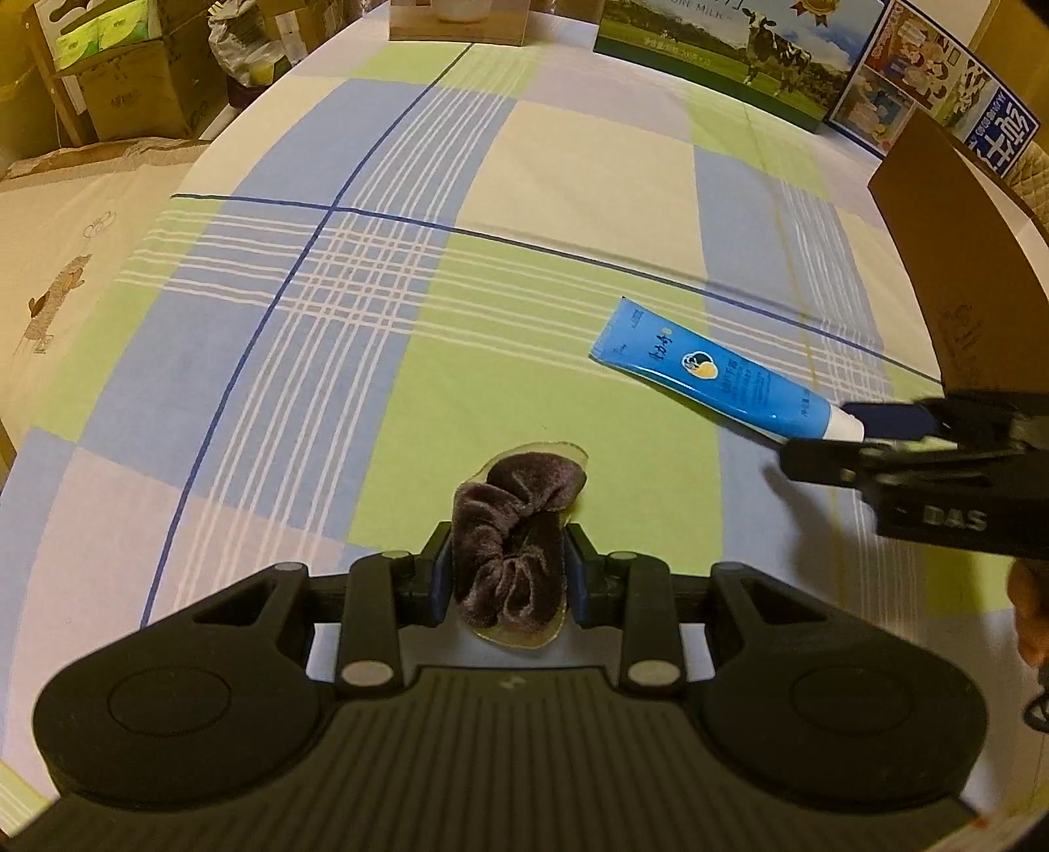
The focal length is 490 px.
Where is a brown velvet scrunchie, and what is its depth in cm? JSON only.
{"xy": [508, 557], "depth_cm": 13.4}
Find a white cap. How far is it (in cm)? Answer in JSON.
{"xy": [843, 427], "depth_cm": 19.4}
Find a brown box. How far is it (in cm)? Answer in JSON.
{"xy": [162, 87], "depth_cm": 60.0}
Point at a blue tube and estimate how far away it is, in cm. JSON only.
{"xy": [642, 344], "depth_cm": 22.8}
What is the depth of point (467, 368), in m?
0.212
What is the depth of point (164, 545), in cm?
15.4
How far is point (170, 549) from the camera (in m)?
0.154
